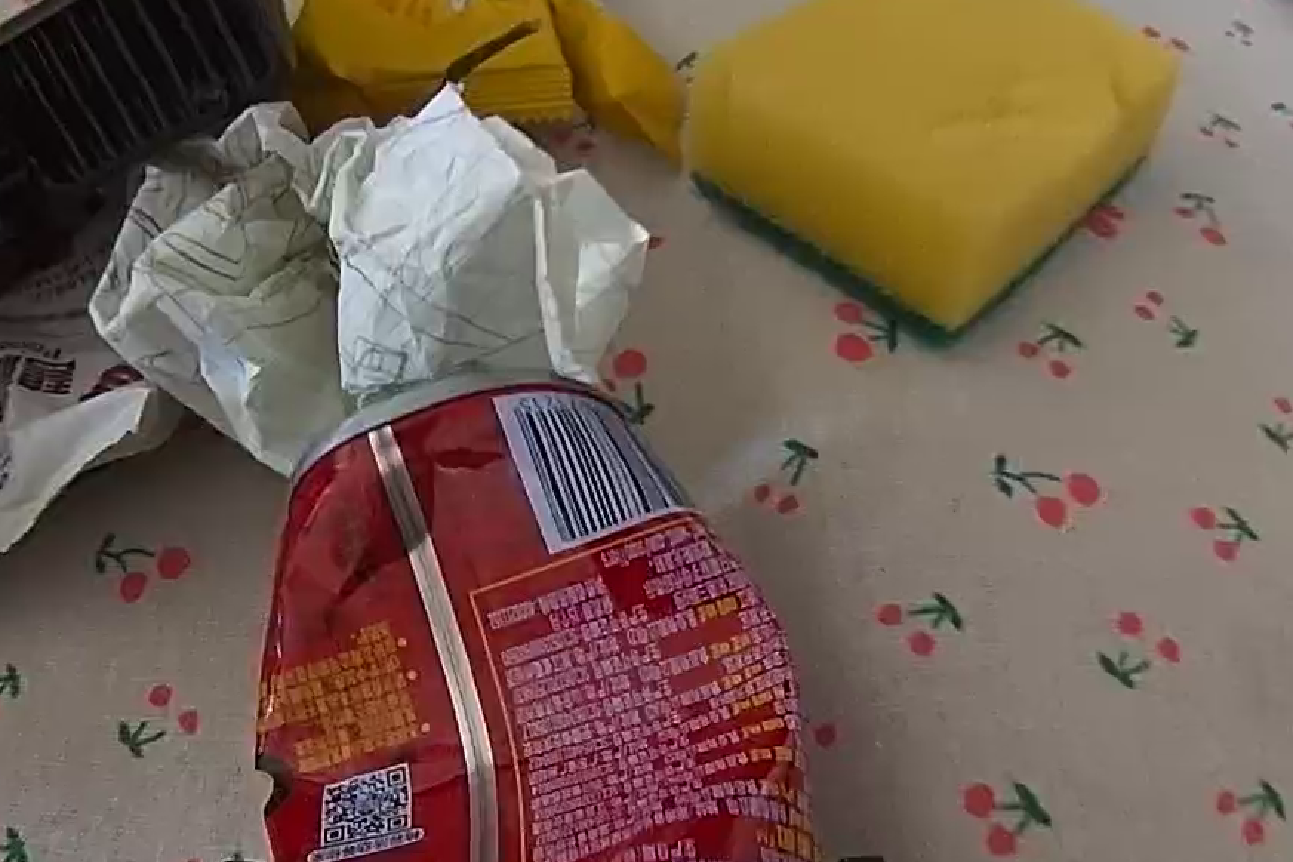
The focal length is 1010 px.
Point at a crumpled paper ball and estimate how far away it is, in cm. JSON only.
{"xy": [391, 254], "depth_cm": 11.6}
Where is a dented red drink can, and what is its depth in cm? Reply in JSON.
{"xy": [539, 653], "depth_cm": 9.6}
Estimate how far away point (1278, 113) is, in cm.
19.7
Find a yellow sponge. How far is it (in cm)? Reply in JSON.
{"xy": [939, 120], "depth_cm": 14.7}
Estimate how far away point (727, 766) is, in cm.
9.4
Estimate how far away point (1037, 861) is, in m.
0.116
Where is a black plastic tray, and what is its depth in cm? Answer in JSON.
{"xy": [21, 105], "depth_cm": 12.7}
